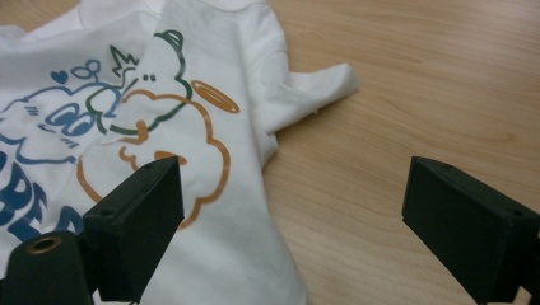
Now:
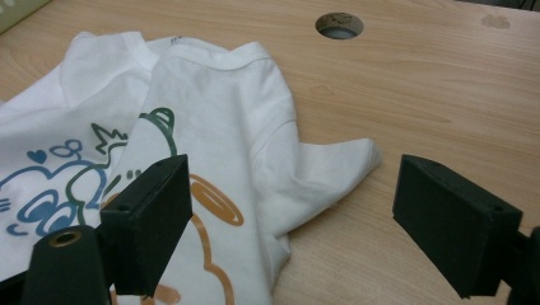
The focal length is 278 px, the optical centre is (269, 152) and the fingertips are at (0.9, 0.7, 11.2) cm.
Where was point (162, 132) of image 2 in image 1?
[173, 48]
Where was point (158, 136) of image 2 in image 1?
[170, 51]
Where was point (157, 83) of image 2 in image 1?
[168, 13]
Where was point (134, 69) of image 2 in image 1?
[145, 11]
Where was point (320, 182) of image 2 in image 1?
[304, 91]
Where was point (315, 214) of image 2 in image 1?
[299, 116]
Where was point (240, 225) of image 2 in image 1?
[236, 113]
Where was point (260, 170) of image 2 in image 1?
[255, 85]
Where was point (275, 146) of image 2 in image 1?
[268, 66]
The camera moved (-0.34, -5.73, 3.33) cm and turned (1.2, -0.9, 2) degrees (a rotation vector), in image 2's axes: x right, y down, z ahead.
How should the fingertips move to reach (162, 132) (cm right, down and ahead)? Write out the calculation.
In image 1: (173, 48)
Lens distortion: small
With the camera's turn undone = (173, 48) rotated by (-1.2, 0.9, -2) degrees = (175, 58)
Shift in y = 58 − 132 = -74 px
Pixels from centre = 58 − 152 = -94 px
Depth = (focal length × move down − pixels from centre × move ahead) ÷ shift = (278 × (-5.73) − (-94) × 3.33) ÷ (-74) = (-1592.94 − (-313.02)) ÷ (-74) = -1279.92 ÷ (-74) = 17.3 cm
Right of the camera = (x − centre x) × depth ÷ focal length = (162 − 269) × 17.3 ÷ 278 = -6.7 cm
Down from the camera = (y − centre y) × depth ÷ focal length = (132 − 152) × 17.3 ÷ 278 = -1.2 cm
From the fingertips = (right, down, depth) − fingertips = (-6.7, -1.2, 17.3) − (0.9, 0.7, 11.2) = (-7.6, -1.9, 6.1) cm
Would the fingertips close on that exact spot? no
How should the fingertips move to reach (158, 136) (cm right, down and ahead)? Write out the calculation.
In image 1: (170, 51)
Lens distortion: small
With the camera's turn undone = (170, 51) rotated by (-1.2, 0.9, -2) degrees = (172, 61)
Shift in y = 61 − 136 = -75 px
Pixels from centre = 61 − 152 = -91 px
Depth = (focal length × move down − pixels from centre × move ahead) ÷ shift = (278 × (-5.73) − (-91) × 3.33) ÷ (-75) = (-1592.94 − (-303.03)) ÷ (-75) = -1289.91 ÷ (-75) = 17.2 cm
Right of the camera = (x − centre x) × depth ÷ focal length = (158 − 269) × 17.2 ÷ 278 = -6.9 cm
Down from the camera = (y − centre y) × depth ÷ focal length = (136 − 152) × 17.2 ÷ 278 = -1.0 cm
From the fingertips = (right, down, depth) − fingertips = (-6.9, -1.0, 17.2) − (0.9, 0.7, 11.2) = (-7.8, -1.7, 6.0) cm
Would the fingertips close on that exact spot? no
